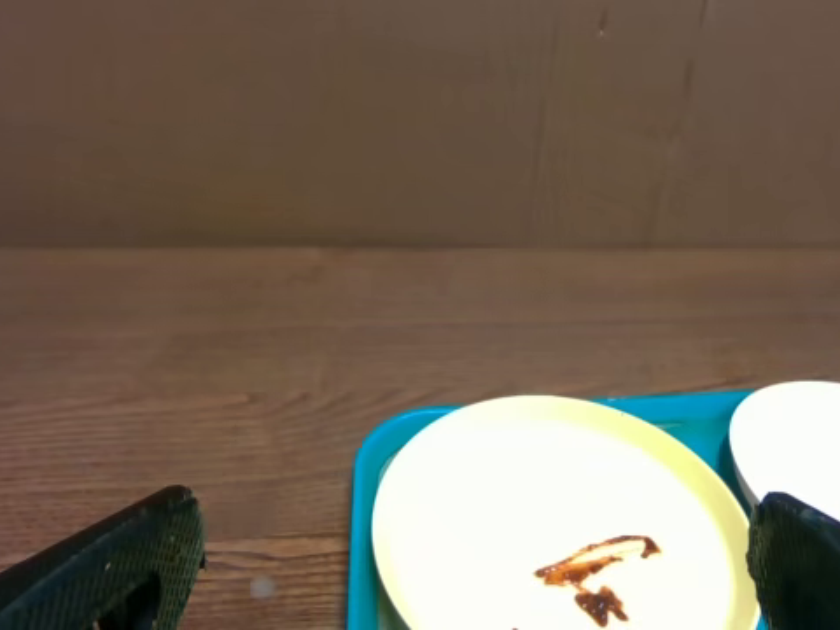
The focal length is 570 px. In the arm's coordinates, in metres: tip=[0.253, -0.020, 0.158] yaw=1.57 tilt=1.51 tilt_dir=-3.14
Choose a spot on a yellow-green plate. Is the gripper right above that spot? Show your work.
Yellow-green plate: at (553, 508)
Where the gripper would land: below the picture
Gap right in the picture: about 0.052 m
Gap up in the picture: about 0.148 m
Picture right, in the arm's axes = (cos(yaw), sin(yaw)) = (cos(1.57), sin(1.57)) = (0.001, 1.000)
Picture up, in the arm's axes = (-sin(yaw), cos(yaw)) = (-1.000, 0.001)
Move = gap right * picture right + gap up * picture up = 0.052 * (0.001, 1.000) + 0.148 * (-1.000, 0.001) = (-0.148, 0.052) m
Target = tip + move = (0.253, -0.020) + (-0.148, 0.052) = (0.105, 0.032) m
Length of the move = sqrt((-0.148)^2 + 0.052^2) = 0.157 m
Lined up (within 0.02 m)? 0.157 >= 0.02, so no
